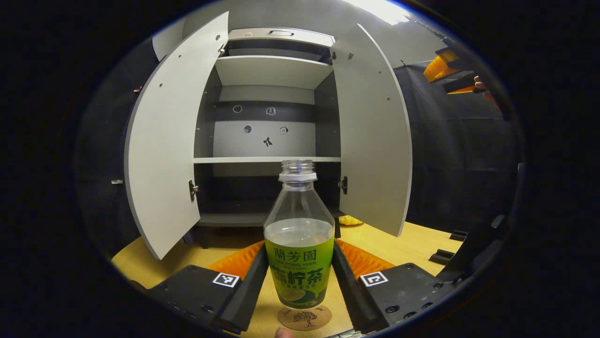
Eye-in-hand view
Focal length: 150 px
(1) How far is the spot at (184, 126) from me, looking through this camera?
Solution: That's 27.5 centimetres.
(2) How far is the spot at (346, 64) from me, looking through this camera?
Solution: That's 38.5 centimetres.
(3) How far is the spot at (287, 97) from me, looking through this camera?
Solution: That's 69.9 centimetres.
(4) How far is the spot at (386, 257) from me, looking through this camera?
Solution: That's 33.6 centimetres.
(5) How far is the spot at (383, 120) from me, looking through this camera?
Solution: That's 29.8 centimetres.
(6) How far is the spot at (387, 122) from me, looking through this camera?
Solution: That's 28.5 centimetres.
